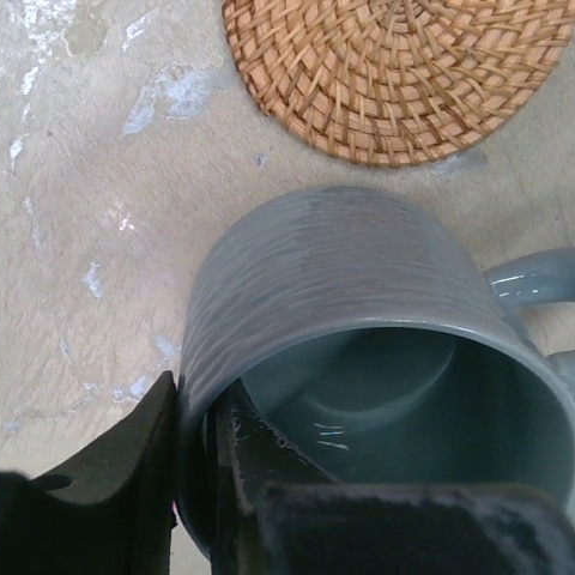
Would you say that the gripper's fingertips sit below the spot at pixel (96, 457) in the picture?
No.

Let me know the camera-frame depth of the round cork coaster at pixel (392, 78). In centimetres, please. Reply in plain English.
In this image, the depth of the round cork coaster is roughly 15.8 centimetres.

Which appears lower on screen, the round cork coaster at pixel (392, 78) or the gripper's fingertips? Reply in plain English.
The gripper's fingertips are lower in the image.

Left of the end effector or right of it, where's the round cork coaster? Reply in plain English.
Relative to the end effector, the round cork coaster falls on the right.

